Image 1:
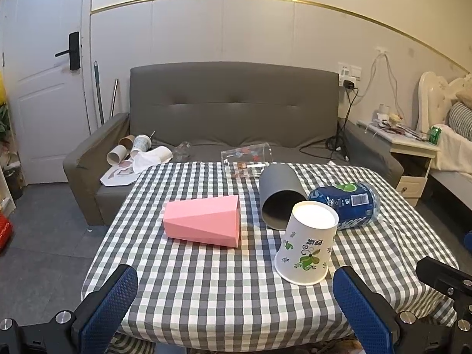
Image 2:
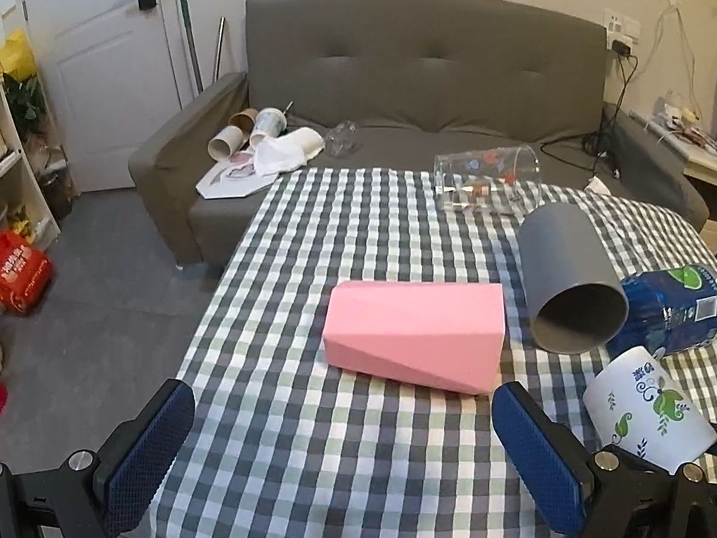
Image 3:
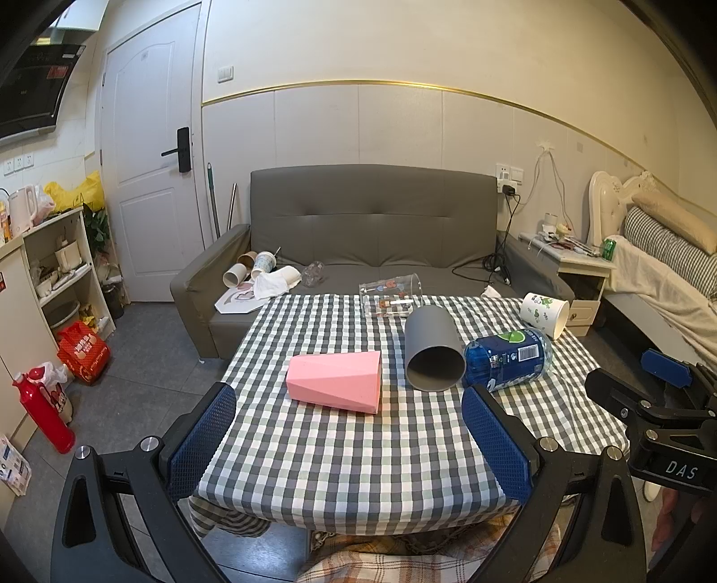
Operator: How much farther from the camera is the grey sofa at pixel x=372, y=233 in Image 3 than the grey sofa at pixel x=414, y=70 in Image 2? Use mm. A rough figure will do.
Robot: 249 millimeters.
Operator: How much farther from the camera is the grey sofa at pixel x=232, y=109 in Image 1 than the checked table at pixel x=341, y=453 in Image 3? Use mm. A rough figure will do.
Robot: 919 millimeters.
